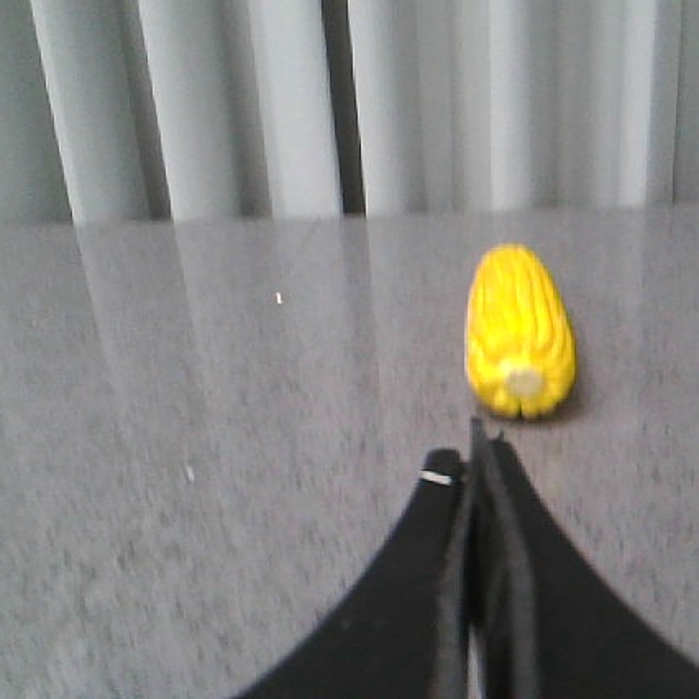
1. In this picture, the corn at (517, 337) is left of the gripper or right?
Right.
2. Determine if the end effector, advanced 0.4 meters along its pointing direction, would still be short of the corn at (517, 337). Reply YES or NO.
NO.
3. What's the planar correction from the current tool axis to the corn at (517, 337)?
Right: 0.021 meters, then down: 0.076 meters.
